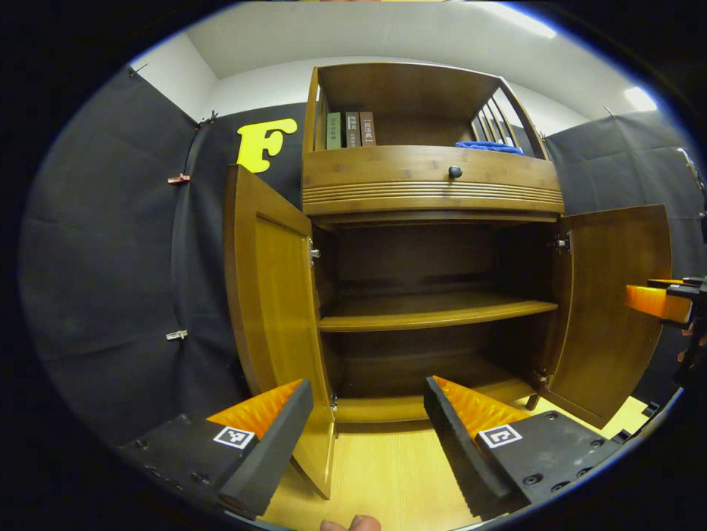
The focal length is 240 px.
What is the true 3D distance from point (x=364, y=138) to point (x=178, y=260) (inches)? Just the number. 34.9
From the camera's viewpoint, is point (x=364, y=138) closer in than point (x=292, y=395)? no
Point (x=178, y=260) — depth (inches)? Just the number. 31.0
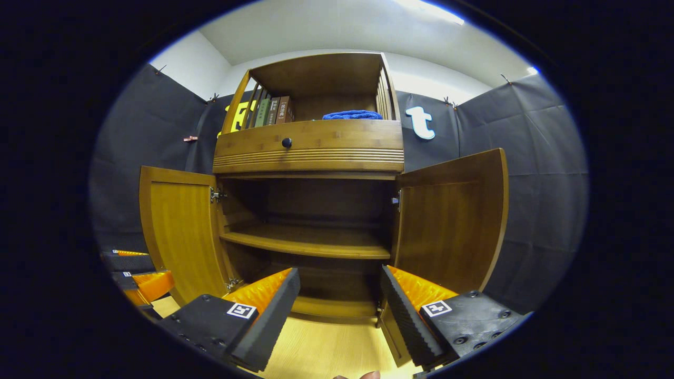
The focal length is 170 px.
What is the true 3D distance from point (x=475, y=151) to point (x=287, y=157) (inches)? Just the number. 43.2
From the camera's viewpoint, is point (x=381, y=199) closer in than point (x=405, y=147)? yes
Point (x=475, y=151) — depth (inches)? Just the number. 30.5
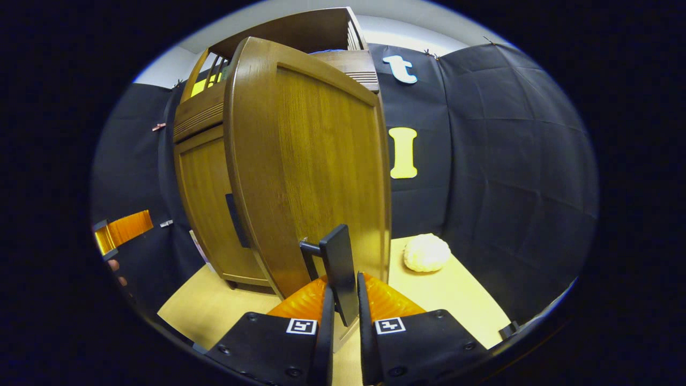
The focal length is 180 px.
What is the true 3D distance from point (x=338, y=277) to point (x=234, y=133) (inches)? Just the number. 5.0
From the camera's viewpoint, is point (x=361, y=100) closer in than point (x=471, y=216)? yes
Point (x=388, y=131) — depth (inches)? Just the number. 32.3
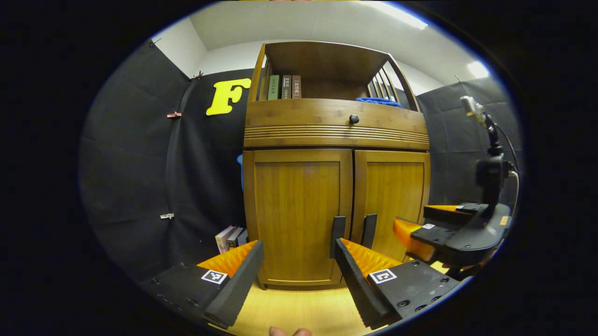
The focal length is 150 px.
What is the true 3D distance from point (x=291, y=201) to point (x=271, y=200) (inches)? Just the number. 2.0
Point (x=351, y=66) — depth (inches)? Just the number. 22.9
